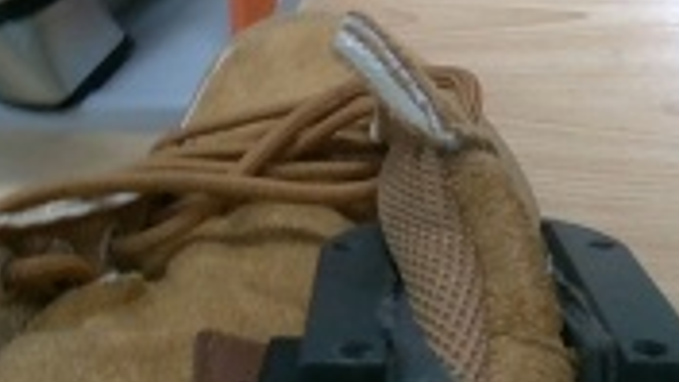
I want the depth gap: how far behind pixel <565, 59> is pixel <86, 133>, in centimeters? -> Approximately 5.3 centimetres
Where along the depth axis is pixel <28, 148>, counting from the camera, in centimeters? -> Approximately 37.6 centimetres
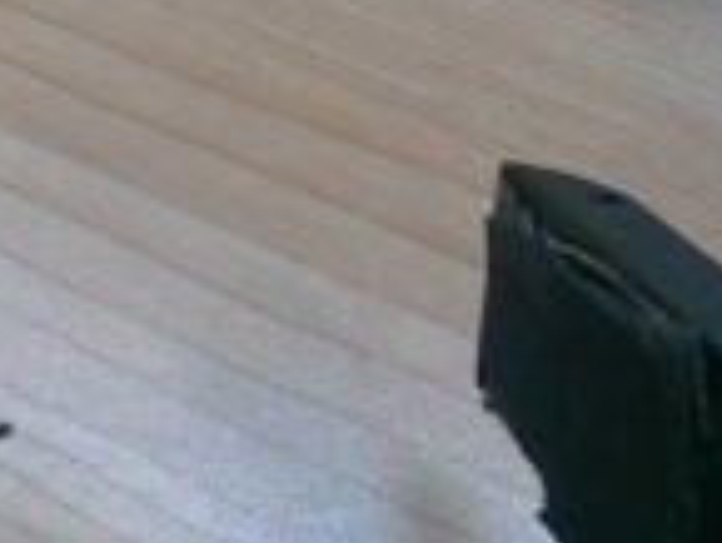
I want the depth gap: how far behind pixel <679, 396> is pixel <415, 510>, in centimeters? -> Approximately 5.9 centimetres
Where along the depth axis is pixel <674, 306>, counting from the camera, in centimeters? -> Approximately 8.0 centimetres
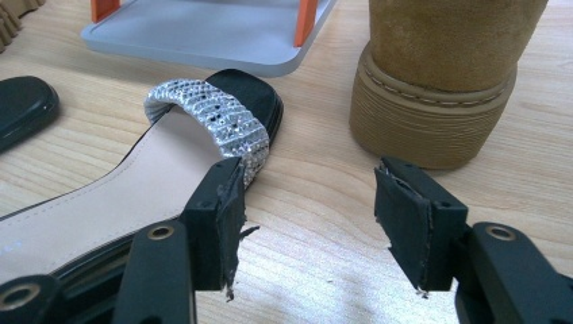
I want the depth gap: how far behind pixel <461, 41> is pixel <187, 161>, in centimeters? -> Approximately 4.8 centimetres
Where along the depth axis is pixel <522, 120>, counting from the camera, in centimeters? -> Approximately 19.4 centimetres
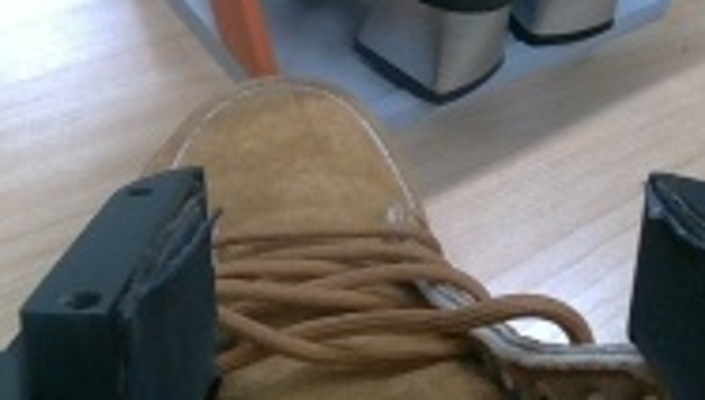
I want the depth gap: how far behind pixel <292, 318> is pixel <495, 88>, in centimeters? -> Approximately 19.6 centimetres
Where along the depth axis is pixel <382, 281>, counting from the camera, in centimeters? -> Approximately 17.8 centimetres
